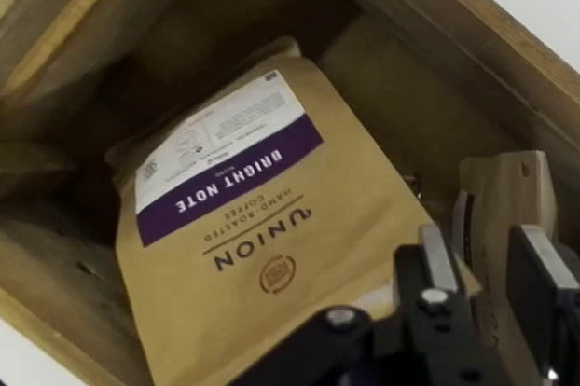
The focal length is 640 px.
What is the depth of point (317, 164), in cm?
28.8
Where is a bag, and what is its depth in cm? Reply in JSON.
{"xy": [271, 212], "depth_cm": 28.3}
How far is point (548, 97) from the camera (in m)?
0.271
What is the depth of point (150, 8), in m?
0.358
